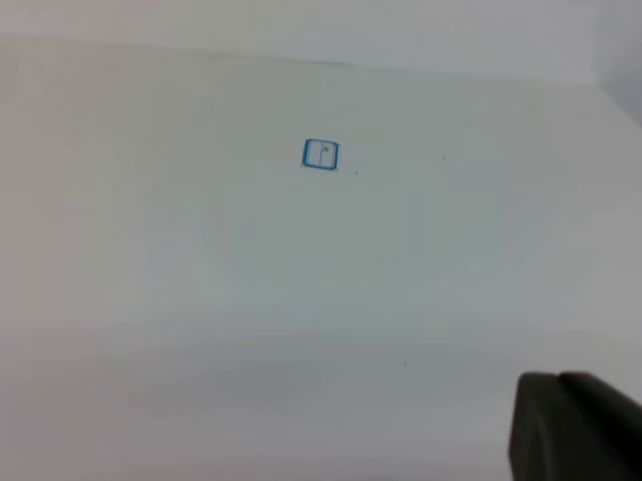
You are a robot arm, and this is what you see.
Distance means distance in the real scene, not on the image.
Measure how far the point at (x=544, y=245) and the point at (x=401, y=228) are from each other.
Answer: ~10.1 cm
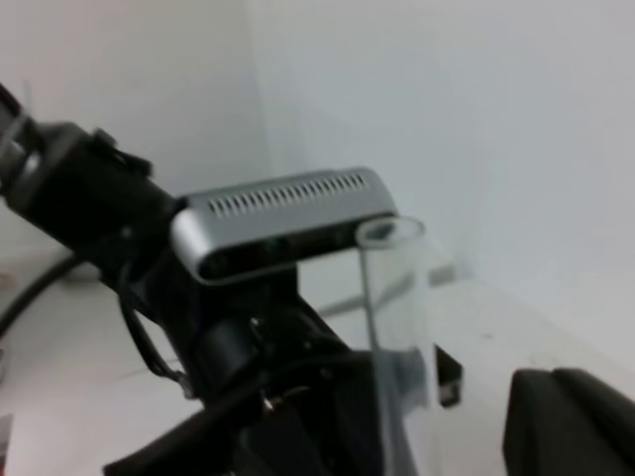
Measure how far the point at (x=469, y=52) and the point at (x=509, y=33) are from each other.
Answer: ~7.3 cm
